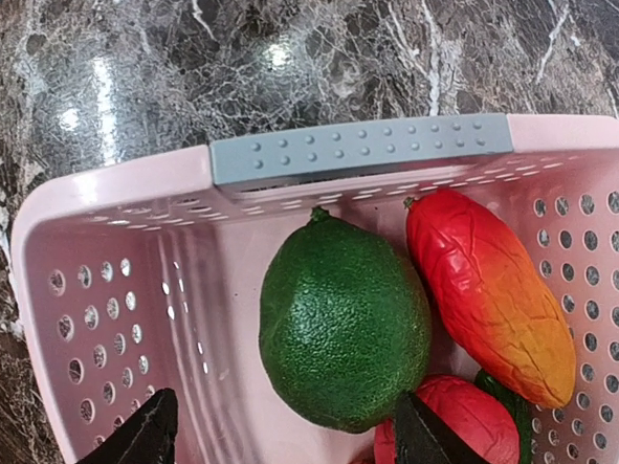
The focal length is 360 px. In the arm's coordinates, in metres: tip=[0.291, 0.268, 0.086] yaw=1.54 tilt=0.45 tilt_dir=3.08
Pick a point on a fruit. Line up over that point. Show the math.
Fruit: at (347, 328)
Going straight down, the gripper lands at: (285, 384)
Error right in the picture ≈ 0.019 m
Error up in the picture ≈ 0.021 m
Picture right, in the arm's axes = (cos(yaw), sin(yaw)) = (cos(1.54), sin(1.54)) = (0.031, 1.000)
Picture up, in the arm's axes = (-sin(yaw), cos(yaw)) = (-1.000, 0.031)
Move = error right * picture right + error up * picture up = 0.019 * (0.031, 1.000) + 0.021 * (-1.000, 0.031) = (-0.020, 0.020) m
Goal = tip + move = (0.291, 0.268) + (-0.020, 0.020) = (0.271, 0.288) m
Distance to move = sqrt((-0.020)^2 + 0.020^2) = 0.028 m
Already lined up (within 0.02 m)? 0.028 >= 0.02, so no
